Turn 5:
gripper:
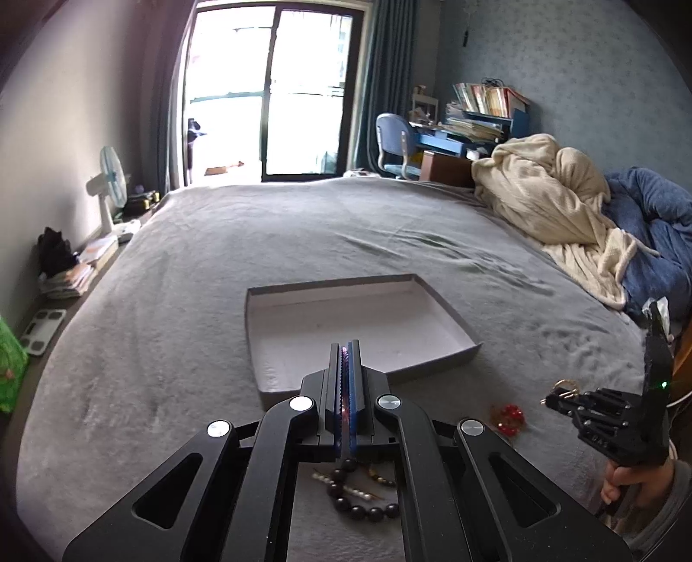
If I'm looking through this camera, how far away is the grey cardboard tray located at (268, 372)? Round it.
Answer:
Approx. 29 centimetres
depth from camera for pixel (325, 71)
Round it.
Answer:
Approx. 203 centimetres
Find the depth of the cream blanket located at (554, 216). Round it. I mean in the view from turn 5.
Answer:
Approx. 79 centimetres
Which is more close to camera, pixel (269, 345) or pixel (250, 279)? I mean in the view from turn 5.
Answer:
Pixel (269, 345)
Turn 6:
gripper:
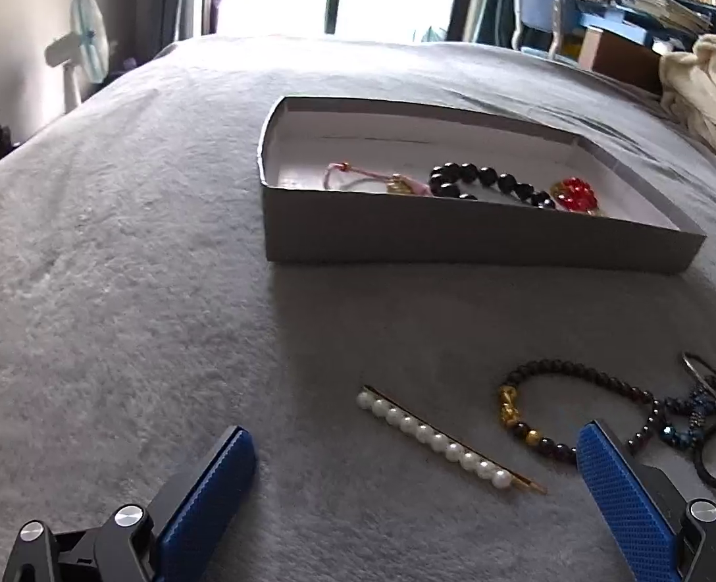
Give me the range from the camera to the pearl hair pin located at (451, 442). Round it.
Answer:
Approx. 12 centimetres
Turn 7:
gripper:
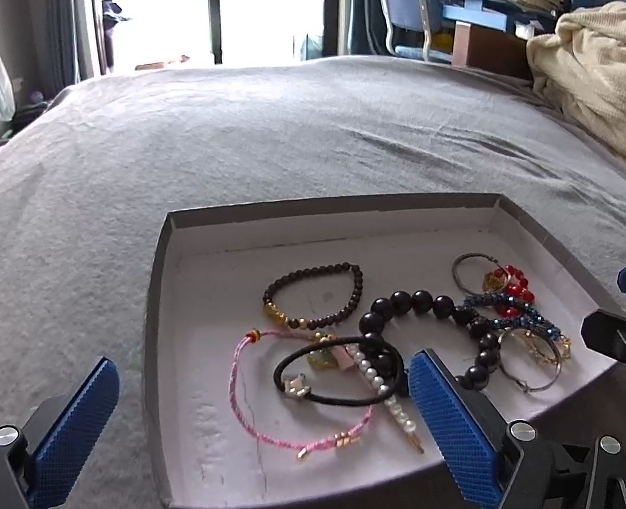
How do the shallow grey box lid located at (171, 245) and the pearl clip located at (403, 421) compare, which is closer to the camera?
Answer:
The pearl clip
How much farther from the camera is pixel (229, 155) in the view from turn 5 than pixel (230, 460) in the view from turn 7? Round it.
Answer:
232 centimetres
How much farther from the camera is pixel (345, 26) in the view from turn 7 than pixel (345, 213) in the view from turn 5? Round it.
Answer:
127 centimetres
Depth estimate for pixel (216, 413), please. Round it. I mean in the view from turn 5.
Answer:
Approx. 23 centimetres
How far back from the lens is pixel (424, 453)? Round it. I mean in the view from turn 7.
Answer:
Approx. 15 centimetres
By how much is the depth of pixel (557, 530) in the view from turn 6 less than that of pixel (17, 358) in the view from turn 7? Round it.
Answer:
6 centimetres
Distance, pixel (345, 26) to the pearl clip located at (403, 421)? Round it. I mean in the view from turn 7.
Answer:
Approx. 250 centimetres
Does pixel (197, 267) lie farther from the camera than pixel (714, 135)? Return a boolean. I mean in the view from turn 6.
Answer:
False
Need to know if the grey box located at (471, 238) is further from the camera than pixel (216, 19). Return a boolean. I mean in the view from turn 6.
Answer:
False
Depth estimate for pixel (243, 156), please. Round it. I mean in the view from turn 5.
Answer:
Approx. 249 centimetres
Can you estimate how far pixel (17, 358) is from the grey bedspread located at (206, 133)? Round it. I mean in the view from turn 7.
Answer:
Approx. 37 centimetres
